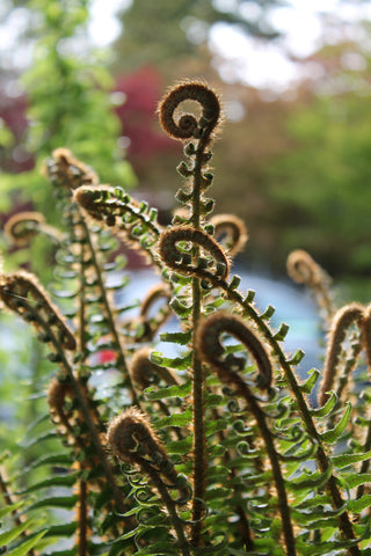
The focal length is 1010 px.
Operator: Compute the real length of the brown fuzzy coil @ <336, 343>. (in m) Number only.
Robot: 0.066
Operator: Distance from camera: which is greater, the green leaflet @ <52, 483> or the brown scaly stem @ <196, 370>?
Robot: green leaflet
